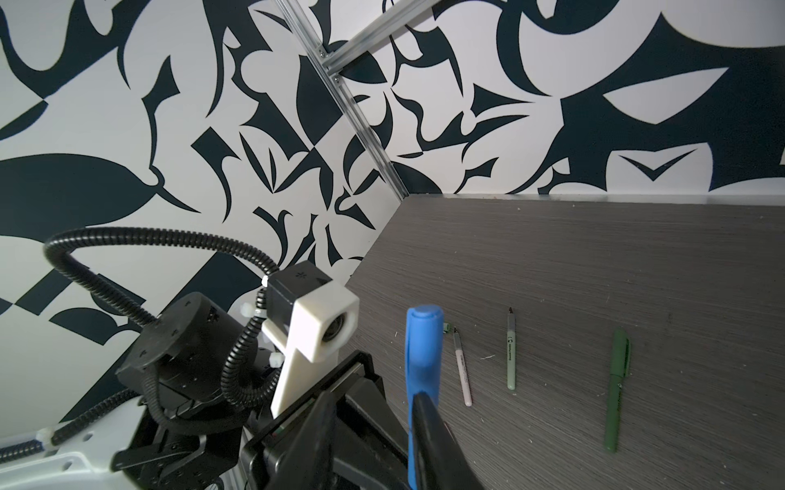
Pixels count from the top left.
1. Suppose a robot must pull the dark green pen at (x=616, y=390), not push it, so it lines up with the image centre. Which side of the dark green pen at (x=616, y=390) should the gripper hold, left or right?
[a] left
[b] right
a
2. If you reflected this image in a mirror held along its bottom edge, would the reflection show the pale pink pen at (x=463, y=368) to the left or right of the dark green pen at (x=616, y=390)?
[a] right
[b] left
b
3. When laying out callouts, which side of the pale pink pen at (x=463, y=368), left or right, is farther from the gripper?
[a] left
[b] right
b
